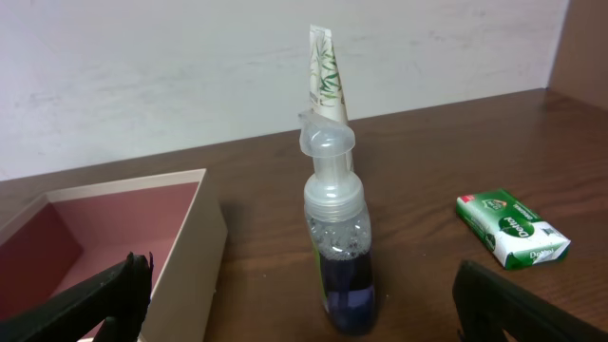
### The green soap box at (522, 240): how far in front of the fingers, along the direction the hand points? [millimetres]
about 152 millimetres

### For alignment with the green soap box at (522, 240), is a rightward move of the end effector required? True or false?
true

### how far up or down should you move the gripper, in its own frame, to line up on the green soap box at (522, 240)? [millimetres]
down by 100 millimetres

